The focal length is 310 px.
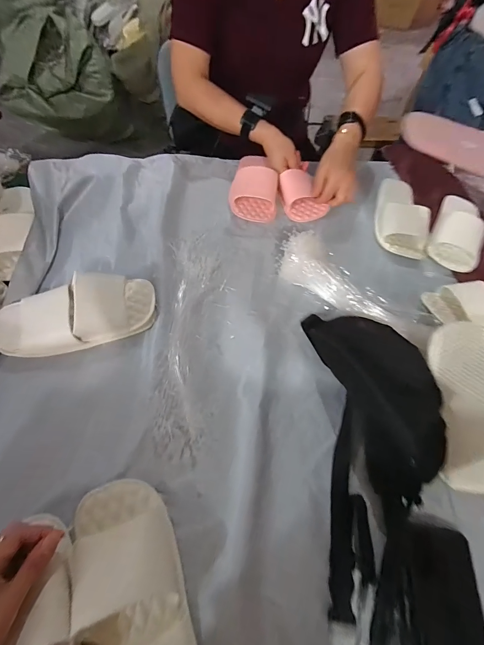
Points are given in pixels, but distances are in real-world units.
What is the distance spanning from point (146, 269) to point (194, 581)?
0.451 metres

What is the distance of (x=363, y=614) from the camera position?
0.369 metres

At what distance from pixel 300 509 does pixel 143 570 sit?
195 mm

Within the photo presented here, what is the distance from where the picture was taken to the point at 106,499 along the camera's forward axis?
1.295ft

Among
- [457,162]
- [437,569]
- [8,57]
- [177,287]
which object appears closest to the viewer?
[457,162]

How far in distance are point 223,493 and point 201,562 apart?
0.073m

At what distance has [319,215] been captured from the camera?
0.651 m

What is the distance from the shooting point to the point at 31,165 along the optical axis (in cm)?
65.2

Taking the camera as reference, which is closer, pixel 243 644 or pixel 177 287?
pixel 243 644

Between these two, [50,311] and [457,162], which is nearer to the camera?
[457,162]

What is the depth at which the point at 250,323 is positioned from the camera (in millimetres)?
535

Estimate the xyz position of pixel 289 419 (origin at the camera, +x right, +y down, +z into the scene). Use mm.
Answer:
(70, 140, 470)

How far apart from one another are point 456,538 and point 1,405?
2.052 feet

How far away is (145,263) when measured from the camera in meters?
0.571

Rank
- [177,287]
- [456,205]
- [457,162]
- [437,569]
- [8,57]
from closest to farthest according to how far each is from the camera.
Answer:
[457,162] < [437,569] < [177,287] < [456,205] < [8,57]

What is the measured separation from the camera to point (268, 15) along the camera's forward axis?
0.639m

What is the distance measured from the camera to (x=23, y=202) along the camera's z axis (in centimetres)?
61.6

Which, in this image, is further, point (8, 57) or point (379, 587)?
point (8, 57)

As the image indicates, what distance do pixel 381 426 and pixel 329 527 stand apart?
0.143 m

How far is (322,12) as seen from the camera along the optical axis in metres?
0.654

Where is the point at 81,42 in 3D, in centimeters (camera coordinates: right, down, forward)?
(-70.7, -123.8, 132.2)

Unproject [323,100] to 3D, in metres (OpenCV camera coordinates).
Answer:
(0.530, -1.445, 1.972)

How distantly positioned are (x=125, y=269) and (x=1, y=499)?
368mm
